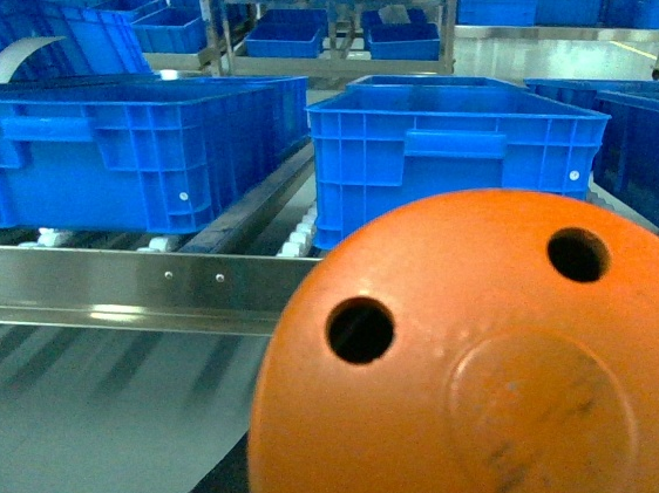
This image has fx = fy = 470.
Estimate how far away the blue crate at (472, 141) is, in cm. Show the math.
True span ≈ 30.7 cm
Edges: (317, 172), (604, 115)
Span in pixels = √((604 - 317)² + (172 - 115)²) = 293 px
Distance = focal length × true span / span in pixels = 470 × 30.7 / 293 = 49.2 cm
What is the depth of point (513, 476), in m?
0.060
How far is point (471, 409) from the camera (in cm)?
6.5
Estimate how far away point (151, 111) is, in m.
0.526
